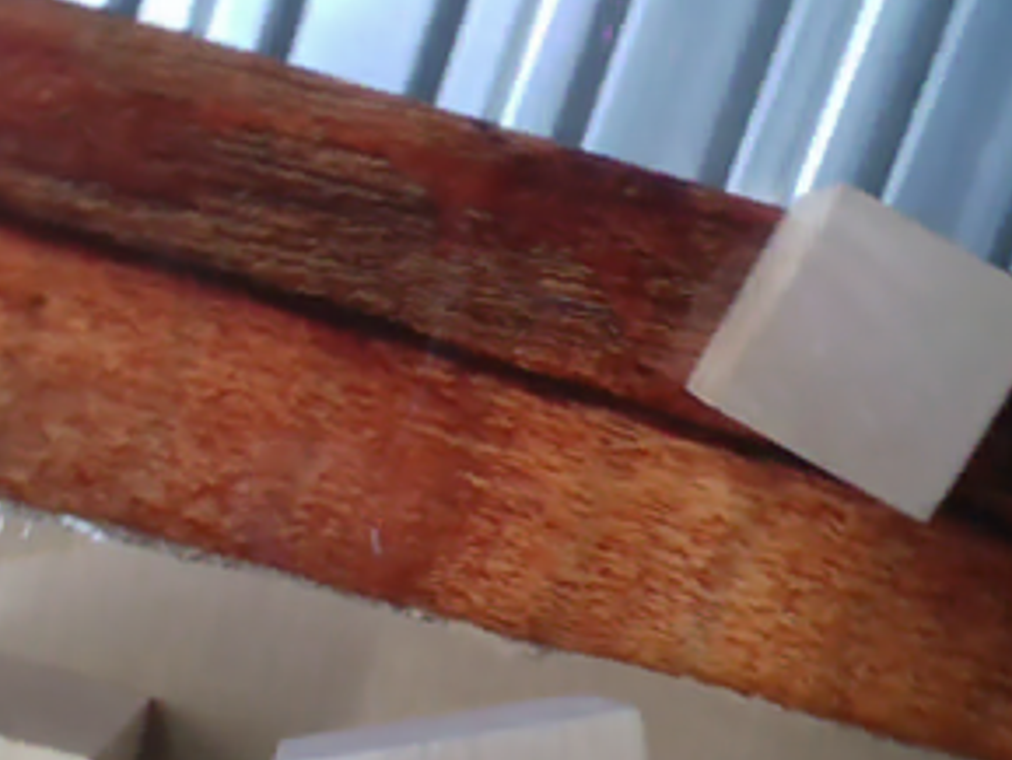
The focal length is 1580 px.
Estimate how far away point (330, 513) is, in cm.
42.9
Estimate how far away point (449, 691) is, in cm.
43.0
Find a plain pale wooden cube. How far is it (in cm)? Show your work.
Location: (877, 334)
Edge pixels: (808, 461), (936, 235)
Size in the image = sqrt((936 - 808)^2 + (461 - 235)^2) = 260 px
Physical size: about 5.9 cm
Depth = focal length * physical size / size in the image = 1580 * 5.9 / 260 = 35.9 cm
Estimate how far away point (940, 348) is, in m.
0.36
